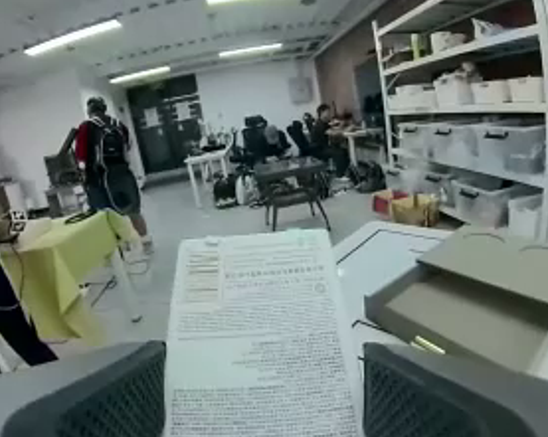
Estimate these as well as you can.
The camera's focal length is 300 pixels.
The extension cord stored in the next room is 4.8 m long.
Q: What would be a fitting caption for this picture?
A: A gripper's view of a printed page in a busy workshop.
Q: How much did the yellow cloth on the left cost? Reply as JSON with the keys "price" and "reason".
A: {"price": null, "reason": "The photo can't show what the cloth cost."}
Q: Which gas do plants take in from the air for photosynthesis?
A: Carbon dioxide
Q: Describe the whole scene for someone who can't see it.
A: A printed sheet of paper is in the foreground of a bright indoor workspace, between two dark textured gripper fingers. Behind it are tables, chairs and a few people, one of them standing with a backpack. White shelves on the right hold clear bins and other items, and long lights hang from the ceiling.
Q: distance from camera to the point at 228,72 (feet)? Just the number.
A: 16.5
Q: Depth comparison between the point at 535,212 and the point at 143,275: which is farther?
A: point at 143,275
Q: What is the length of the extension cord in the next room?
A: The extension cord is 4.8 m long.
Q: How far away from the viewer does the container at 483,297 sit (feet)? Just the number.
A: 1.3
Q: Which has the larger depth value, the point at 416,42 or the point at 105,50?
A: point at 105,50
